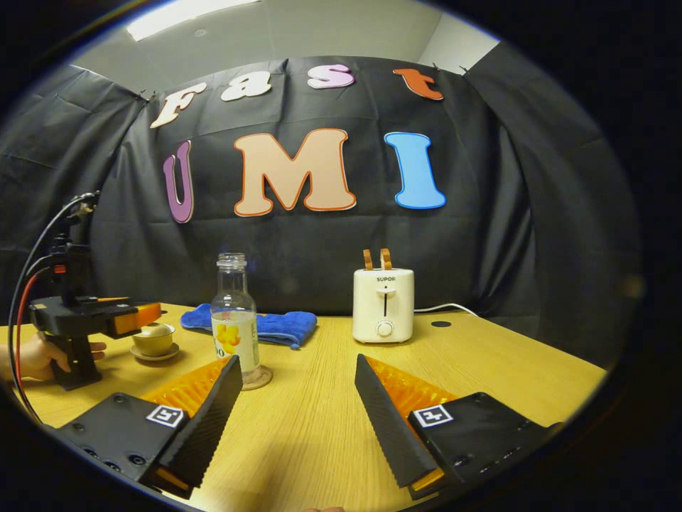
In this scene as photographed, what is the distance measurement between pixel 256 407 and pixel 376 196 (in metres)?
0.596

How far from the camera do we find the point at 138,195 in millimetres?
486

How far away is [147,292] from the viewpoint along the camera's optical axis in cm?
56.7

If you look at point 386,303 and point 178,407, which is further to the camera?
point 386,303

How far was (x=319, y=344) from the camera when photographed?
40.2 centimetres

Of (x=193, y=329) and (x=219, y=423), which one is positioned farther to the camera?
(x=193, y=329)

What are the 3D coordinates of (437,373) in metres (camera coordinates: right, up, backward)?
(0.159, -0.191, -0.247)

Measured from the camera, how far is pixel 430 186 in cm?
56.8

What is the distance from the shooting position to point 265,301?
24.61 inches

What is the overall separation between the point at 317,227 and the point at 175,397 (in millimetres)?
568

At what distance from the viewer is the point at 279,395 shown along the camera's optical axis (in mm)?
204

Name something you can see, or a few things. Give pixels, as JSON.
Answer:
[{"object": "water bottle", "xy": [234, 316]}]

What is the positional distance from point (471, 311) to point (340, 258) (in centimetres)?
50.0

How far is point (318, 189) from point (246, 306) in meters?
0.449

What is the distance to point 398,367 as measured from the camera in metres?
0.284

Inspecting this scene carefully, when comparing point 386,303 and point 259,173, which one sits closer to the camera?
point 386,303

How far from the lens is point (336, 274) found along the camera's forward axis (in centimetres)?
61.5

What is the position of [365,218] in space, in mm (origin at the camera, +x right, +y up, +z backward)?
(71, 118, -591)
